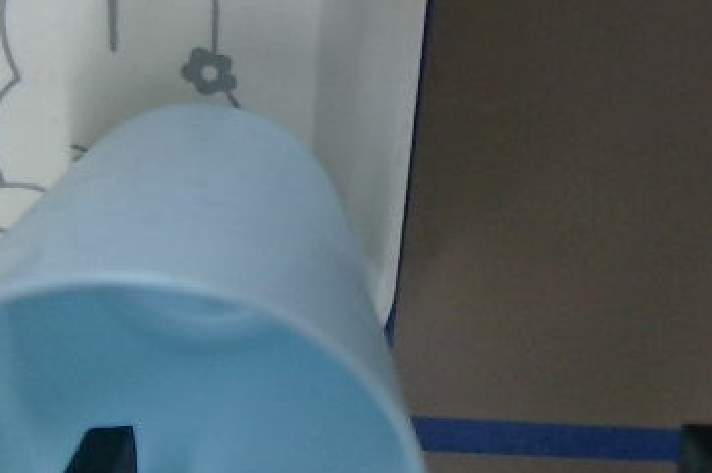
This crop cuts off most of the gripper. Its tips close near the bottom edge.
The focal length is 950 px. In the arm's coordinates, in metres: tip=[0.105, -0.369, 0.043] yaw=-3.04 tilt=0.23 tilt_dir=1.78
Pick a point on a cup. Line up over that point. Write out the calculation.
Cup: pixel (264, 394)
Going straight down, the gripper lands at: (394, 290)
Error right in the picture ≈ -0.028 m
Error up in the picture ≈ -0.004 m
Picture right, in the arm's axes = (cos(yaw), sin(yaw)) = (cos(-3.04), sin(-3.04)) = (-0.995, -0.101)
Picture up, in the arm's axes = (-sin(yaw), cos(yaw)) = (0.101, -0.995)
Move = error right * picture right + error up * picture up = -0.028 * (-0.995, -0.101) + (-0.004) * (0.101, -0.995) = (0.027, 0.007) m
Target = tip + move = (0.105, -0.369) + (0.027, 0.007) = (0.132, -0.362) m
Distance to move = sqrt(0.027^2 + 0.007^2) = 0.028 m
Lined up to begin with (within 0.02 m)? 0.028 >= 0.02, so no
